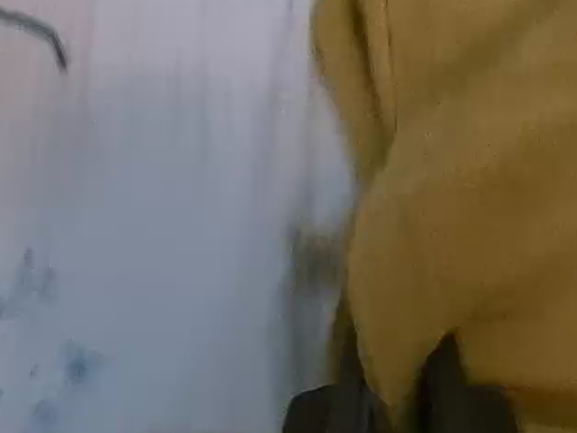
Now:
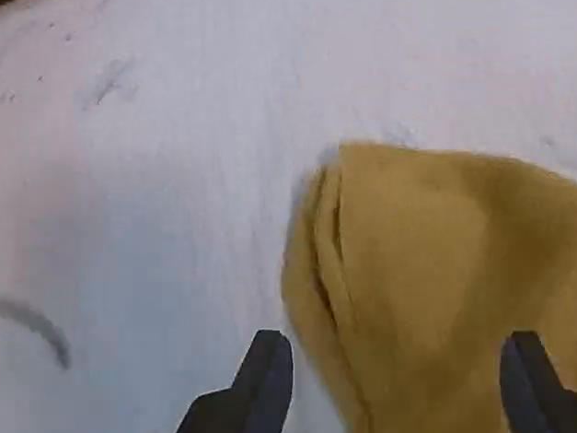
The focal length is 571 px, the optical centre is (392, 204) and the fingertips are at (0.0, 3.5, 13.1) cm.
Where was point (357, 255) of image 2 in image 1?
out of view
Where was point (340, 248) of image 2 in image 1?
out of view
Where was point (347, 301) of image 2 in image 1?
[383, 26]
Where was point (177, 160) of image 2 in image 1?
out of view
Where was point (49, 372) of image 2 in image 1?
[47, 78]
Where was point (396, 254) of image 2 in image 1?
out of view
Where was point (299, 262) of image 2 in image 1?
out of view
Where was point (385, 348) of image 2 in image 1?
[413, 69]
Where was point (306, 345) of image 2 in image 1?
[326, 69]
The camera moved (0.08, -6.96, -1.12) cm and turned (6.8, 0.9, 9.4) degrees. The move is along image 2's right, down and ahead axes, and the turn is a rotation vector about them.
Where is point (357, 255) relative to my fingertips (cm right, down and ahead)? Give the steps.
Match in image 1: out of view, so can't triangulate
Depth ~ 20.7 cm
Right of the camera = (x - centre x) * depth / focal length = (357 - 392) * 20.7 / 571 = -1.3 cm
Down from the camera = (y - centre y) * depth / focal length = (255 - 204) * 20.7 / 571 = 1.8 cm
Offset = (right, down, depth) - fingertips = (-1.3, 1.8, 20.7) - (0.0, 3.5, 13.1) = (-1.3, -1.7, 7.6) cm
Would closing now pinch that exact spot? no
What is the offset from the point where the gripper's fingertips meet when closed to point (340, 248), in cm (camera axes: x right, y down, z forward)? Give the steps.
Match in image 1: out of view, so can't triangulate
Depth ~ 20.9 cm
Right of the camera = (x - centre x) * depth / focal length = (340 - 392) * 20.9 / 571 = -1.9 cm
Down from the camera = (y - centre y) * depth / focal length = (248 - 204) * 20.9 / 571 = 1.6 cm
Offset = (right, down, depth) - fingertips = (-1.9, 1.6, 20.9) - (0.0, 3.5, 13.1) = (-1.9, -1.9, 7.8) cm
Would closing now pinch that exact spot? no
